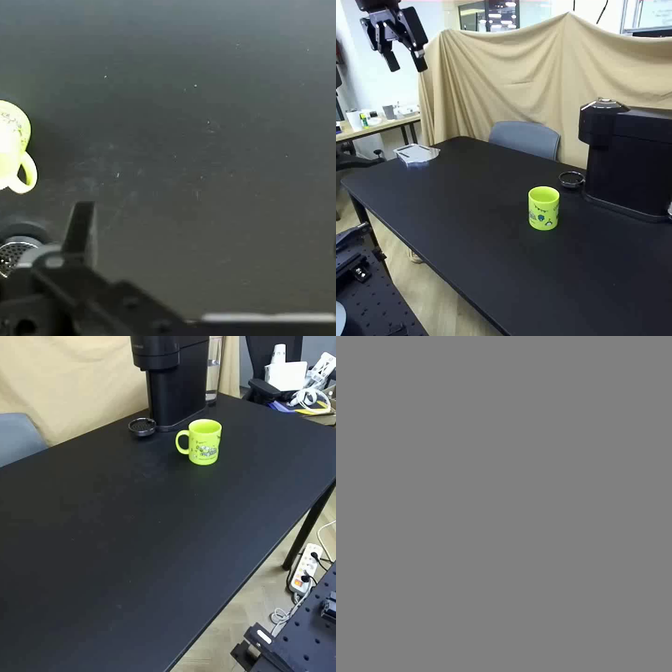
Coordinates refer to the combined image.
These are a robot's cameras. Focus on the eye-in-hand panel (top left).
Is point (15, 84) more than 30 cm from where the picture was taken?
Yes.
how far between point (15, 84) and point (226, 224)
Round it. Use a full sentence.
In the real scene, point (15, 84) and point (226, 224) are separated by 40 cm, point to point.
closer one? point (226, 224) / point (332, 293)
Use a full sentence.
Of point (332, 293) and point (226, 224), the one nearer the lens is point (226, 224).
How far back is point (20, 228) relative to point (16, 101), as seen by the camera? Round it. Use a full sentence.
Relative to the camera, point (20, 228) is deeper than point (16, 101) by 13 cm.
